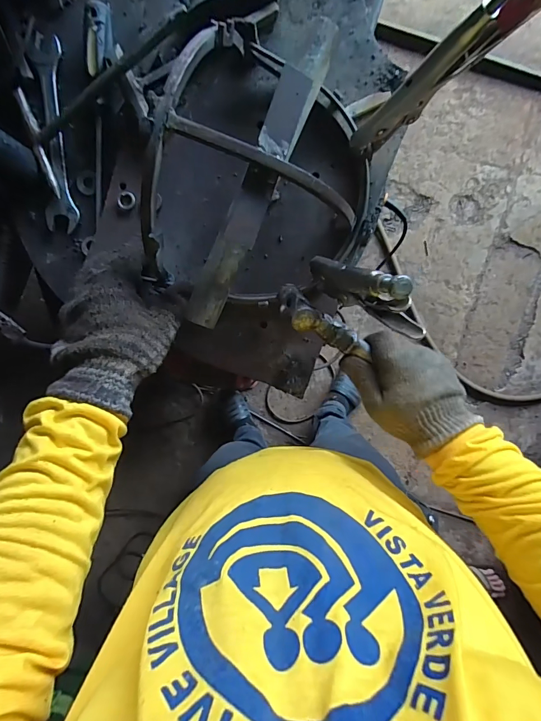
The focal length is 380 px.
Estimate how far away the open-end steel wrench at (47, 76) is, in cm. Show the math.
Edges: (44, 36), (66, 233)
True span across the view ≈ 22.3 cm
Span in pixels = √((66 - 44)² + (233 - 36)²) = 198 px
Distance from the camera = focal length × true span / span in pixels = 380 × 22.3 / 198 = 42.8 cm
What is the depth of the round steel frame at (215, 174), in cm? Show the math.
Edges: (250, 53), (250, 297)
True span across the view ≈ 21.8 cm
Span in pixels = 297 - 53 = 244 px
Distance from the camera = focal length × true span / span in pixels = 380 × 21.8 / 244 = 34.0 cm
